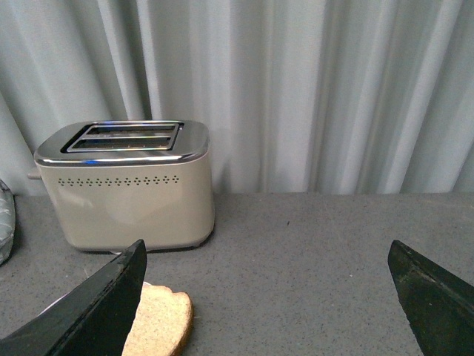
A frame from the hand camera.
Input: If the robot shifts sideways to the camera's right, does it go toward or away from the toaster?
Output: away from
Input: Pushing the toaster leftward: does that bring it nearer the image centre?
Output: no
